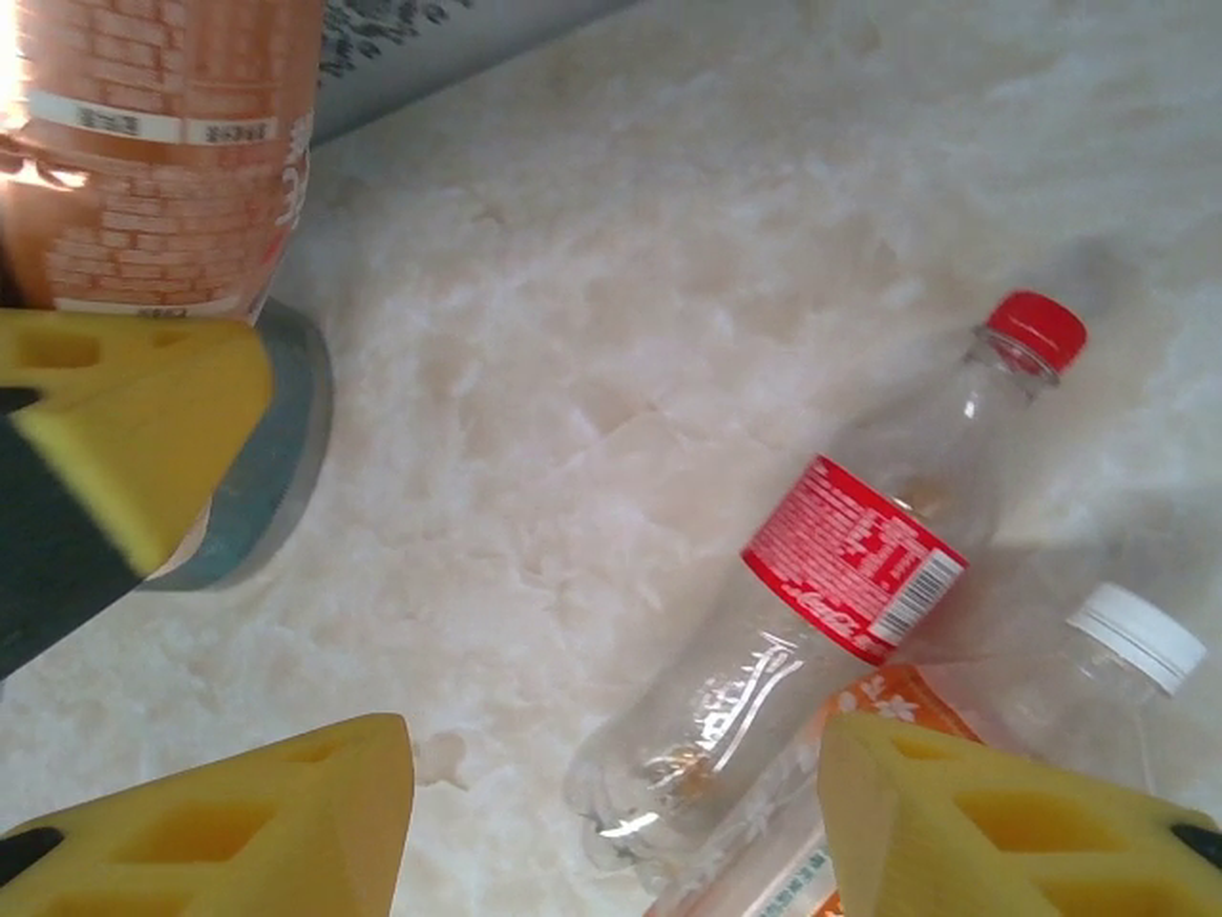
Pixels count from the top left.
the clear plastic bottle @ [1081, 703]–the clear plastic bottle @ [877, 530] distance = 0.093 m
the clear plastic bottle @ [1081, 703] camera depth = 0.243 m
